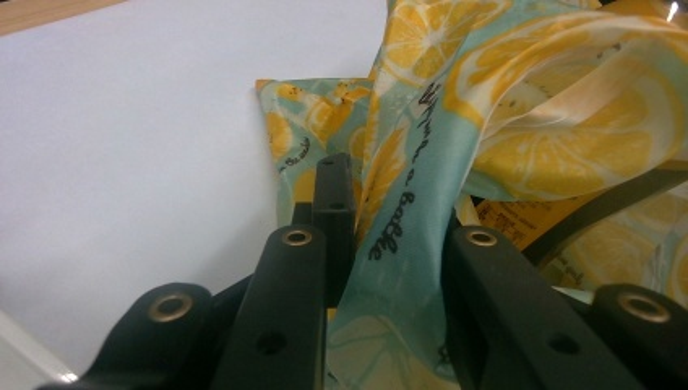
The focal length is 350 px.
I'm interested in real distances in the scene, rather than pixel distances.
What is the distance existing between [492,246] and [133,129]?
0.682 feet

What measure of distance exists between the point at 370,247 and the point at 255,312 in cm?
3.8

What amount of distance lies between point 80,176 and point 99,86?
0.239ft

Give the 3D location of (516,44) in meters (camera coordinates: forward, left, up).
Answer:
(0.092, -0.046, 0.040)

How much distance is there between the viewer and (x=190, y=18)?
288 mm

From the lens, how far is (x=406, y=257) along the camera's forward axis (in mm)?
80

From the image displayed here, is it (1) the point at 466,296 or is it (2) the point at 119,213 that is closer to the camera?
(1) the point at 466,296

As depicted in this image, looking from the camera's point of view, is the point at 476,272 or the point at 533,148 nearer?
the point at 476,272

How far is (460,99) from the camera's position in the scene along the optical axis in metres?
0.088

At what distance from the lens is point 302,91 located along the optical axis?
221 mm

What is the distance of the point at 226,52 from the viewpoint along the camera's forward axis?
0.883ft

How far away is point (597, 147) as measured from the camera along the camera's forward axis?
3.79 inches

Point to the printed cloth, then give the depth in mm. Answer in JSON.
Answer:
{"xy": [406, 244], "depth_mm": 81}

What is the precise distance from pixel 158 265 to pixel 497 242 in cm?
14.7

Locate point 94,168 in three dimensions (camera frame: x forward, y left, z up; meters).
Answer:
(0.183, 0.131, 0.014)

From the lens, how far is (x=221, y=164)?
0.667 ft

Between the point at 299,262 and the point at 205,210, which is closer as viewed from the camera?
the point at 299,262

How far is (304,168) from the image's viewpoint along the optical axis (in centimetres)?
18.5
